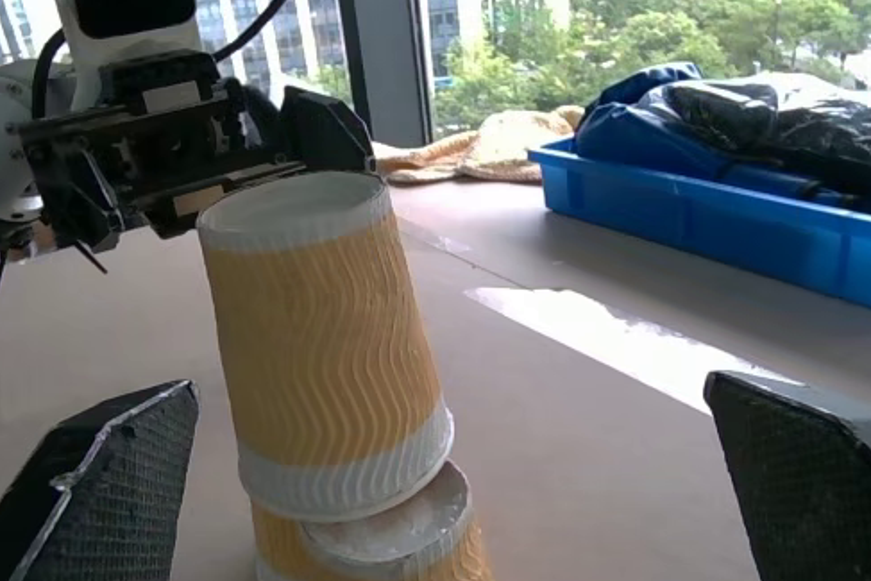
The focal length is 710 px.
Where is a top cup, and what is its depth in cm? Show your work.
Position in the image: (342, 419)
Edge pixels: (299, 175), (357, 517)
Size in pixels = √((357 − 299)² + (517 − 175)²) = 347 px
Actual size ≈ 9.8 cm
Depth = focal length × actual size ÷ size in pixels = 710 × 9.8 ÷ 347 = 20.1 cm
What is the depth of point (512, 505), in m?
0.32
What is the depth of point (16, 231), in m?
0.36
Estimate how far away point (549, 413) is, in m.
0.37
